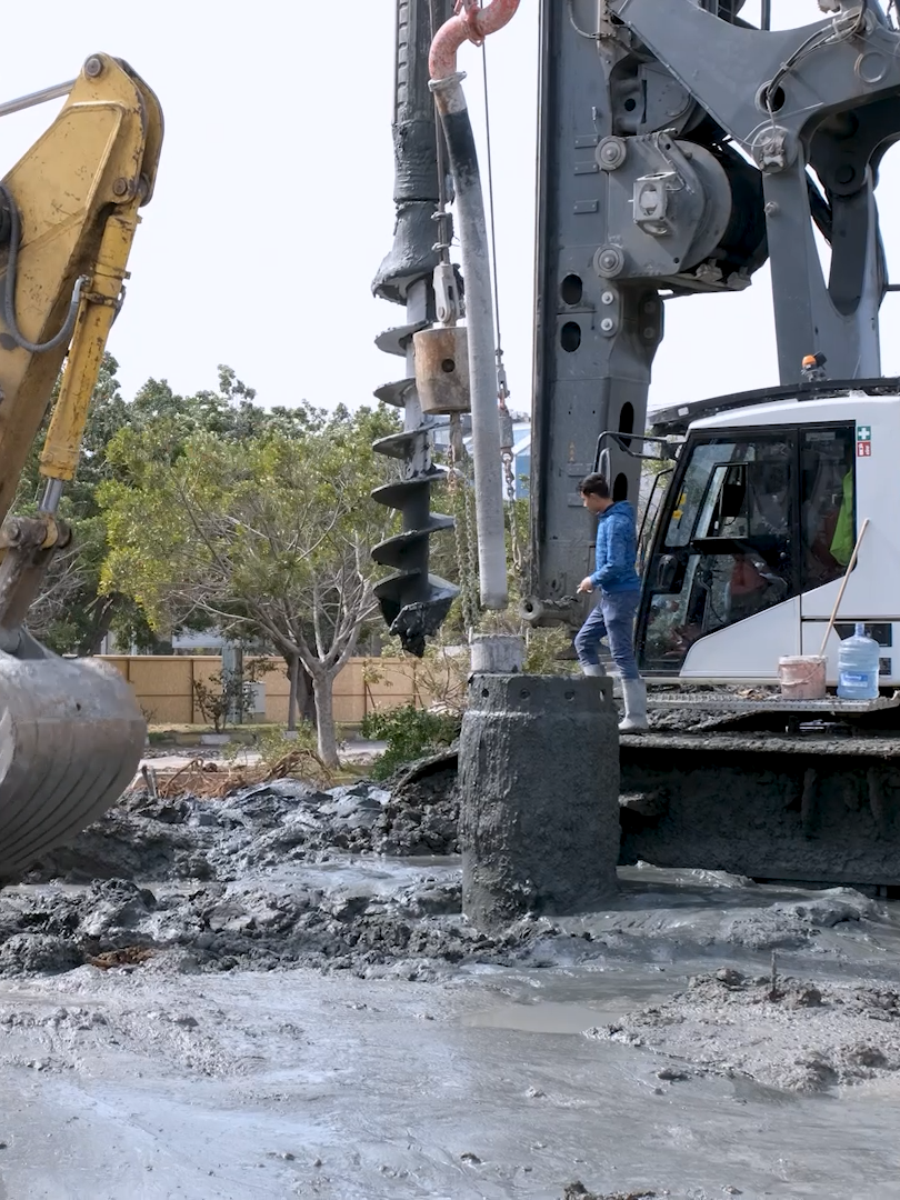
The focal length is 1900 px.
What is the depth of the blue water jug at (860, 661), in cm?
1022.7
